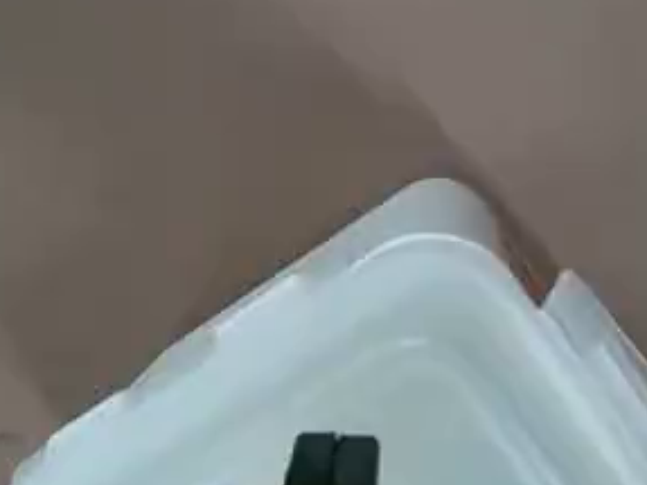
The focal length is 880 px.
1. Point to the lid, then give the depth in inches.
<415, 334>, 6.5 inches
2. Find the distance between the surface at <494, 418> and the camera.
6.5 inches
